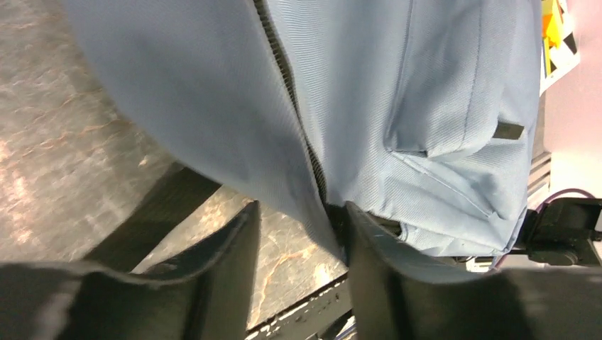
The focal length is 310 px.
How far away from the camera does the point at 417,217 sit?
201 millimetres

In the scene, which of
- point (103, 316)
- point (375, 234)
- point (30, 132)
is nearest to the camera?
point (103, 316)

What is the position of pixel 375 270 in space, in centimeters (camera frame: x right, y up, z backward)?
(1.9, -2.7, -8.4)

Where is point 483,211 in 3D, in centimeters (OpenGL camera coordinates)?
(14.5, -3.3, -24.9)

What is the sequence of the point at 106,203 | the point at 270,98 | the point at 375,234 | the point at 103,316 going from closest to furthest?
1. the point at 103,316
2. the point at 375,234
3. the point at 270,98
4. the point at 106,203

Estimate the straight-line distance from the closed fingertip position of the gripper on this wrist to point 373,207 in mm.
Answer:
53

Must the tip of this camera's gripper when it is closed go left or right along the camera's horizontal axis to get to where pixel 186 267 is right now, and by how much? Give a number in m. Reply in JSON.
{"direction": "left", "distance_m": 0.027}

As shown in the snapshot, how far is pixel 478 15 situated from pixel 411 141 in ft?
0.289

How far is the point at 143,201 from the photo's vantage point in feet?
0.658

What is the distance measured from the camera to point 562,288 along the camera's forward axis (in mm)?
32

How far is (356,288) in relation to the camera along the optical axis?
11.5 centimetres

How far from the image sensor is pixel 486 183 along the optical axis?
239 millimetres

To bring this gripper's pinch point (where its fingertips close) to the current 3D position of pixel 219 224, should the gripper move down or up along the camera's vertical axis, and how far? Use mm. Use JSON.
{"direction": "down", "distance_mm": 22}

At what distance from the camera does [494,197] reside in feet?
0.806

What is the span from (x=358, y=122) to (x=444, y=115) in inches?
2.02

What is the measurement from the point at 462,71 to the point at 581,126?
24.62 inches

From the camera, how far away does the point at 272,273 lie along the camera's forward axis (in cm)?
26.7

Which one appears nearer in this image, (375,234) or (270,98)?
(375,234)

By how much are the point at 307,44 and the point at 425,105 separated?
0.264 ft

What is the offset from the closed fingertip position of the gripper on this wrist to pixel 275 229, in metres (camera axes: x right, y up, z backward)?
(-0.024, -0.032, -0.115)

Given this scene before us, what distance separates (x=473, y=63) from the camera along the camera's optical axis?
0.605 ft

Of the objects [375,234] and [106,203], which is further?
[106,203]

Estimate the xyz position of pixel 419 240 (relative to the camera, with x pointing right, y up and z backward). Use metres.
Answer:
(0.082, -0.050, -0.222)

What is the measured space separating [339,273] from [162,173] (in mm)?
201

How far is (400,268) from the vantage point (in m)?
0.072

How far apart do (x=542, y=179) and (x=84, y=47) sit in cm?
79.8

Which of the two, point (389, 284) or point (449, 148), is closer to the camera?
point (389, 284)
